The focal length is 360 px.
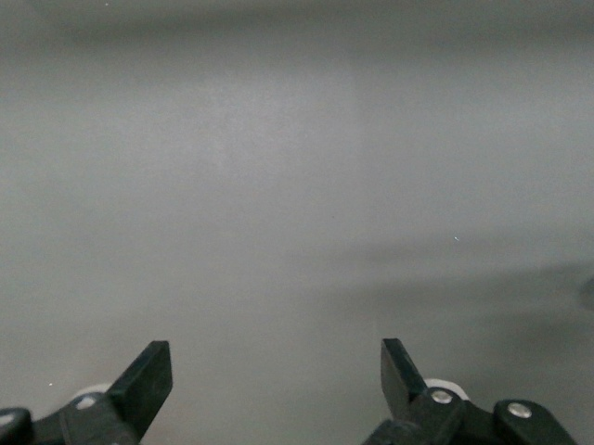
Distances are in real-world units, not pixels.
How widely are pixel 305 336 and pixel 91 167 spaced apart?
432 millimetres

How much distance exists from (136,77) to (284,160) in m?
0.252

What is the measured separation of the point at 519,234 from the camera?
54.7cm

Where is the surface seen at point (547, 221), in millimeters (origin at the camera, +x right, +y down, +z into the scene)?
(376, -8, 542)

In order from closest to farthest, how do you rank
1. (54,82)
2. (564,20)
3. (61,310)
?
1. (564,20)
2. (54,82)
3. (61,310)

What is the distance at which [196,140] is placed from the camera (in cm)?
54.2

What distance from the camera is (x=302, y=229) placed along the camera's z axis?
558 mm

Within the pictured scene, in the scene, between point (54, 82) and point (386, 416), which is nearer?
point (54, 82)

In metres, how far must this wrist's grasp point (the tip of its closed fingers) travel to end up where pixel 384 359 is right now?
0.049

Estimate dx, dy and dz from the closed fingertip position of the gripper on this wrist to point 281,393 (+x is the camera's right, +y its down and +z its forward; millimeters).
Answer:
(-20, 219, 439)

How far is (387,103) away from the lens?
52.4 centimetres

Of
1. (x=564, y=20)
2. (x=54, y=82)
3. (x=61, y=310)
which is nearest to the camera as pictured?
(x=564, y=20)

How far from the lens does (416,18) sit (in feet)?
1.656

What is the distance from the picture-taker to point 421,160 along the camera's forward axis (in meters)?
0.536

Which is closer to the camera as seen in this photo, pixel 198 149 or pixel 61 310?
pixel 198 149

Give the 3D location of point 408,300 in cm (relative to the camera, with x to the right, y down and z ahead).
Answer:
(17.3, 11.8, 57.0)

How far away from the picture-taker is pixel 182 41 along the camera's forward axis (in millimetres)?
521

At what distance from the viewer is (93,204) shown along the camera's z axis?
56.5cm

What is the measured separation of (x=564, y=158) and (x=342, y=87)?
34.5 cm

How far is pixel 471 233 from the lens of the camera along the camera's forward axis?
1.806ft

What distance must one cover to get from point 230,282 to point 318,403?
10.06 inches

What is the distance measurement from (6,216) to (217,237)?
13.62 inches

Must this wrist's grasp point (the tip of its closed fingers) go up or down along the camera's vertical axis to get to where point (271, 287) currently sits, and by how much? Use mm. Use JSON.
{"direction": "down", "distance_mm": 36}

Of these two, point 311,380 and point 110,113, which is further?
point 311,380

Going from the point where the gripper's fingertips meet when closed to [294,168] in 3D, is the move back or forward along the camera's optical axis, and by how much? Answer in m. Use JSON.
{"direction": "forward", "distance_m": 0.380}

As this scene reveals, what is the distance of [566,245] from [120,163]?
69.9 centimetres

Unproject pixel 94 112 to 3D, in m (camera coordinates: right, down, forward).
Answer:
(-0.313, -0.173, 0.542)
